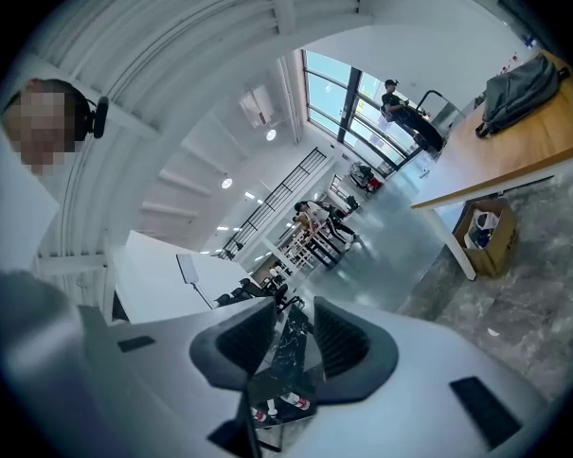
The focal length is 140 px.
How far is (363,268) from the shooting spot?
1.82 m

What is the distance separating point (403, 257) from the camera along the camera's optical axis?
118.8 cm

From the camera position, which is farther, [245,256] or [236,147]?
[245,256]

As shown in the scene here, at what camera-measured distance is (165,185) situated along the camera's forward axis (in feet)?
17.38

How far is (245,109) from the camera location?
4336 millimetres

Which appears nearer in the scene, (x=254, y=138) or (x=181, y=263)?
(x=181, y=263)

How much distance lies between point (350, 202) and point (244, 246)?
6.37 meters

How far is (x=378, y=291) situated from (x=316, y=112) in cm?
690.9

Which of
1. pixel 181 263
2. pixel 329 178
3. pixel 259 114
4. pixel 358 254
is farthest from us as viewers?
pixel 329 178

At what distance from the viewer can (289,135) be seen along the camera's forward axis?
7308 millimetres

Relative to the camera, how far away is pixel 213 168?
6653mm

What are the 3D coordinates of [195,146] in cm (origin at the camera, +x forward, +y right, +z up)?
(490.2, -379.2, 340.9)

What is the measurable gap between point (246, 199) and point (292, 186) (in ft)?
9.14

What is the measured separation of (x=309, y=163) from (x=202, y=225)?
7336 millimetres

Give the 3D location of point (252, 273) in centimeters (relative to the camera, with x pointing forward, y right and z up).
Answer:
(904.8, -224.4, -288.4)

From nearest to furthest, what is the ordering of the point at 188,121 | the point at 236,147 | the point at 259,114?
the point at 188,121 < the point at 259,114 < the point at 236,147

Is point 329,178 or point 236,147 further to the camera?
point 329,178

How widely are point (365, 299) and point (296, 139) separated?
26.900ft

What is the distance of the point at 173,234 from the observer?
741.4 centimetres

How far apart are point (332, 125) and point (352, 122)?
1183mm

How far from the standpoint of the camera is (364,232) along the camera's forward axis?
2.96 m

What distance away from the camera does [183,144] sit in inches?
174.87

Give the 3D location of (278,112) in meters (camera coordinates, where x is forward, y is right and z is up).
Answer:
(5.427, -0.394, 5.312)
